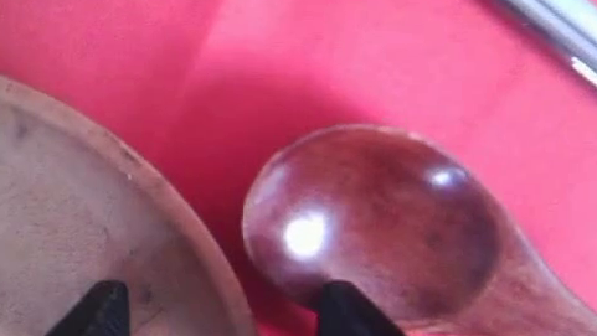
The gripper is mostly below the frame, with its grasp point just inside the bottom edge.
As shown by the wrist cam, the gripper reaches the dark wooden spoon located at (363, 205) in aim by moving up.
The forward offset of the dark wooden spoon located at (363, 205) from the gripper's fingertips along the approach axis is 0.6 centimetres.
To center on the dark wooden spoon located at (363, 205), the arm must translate right.
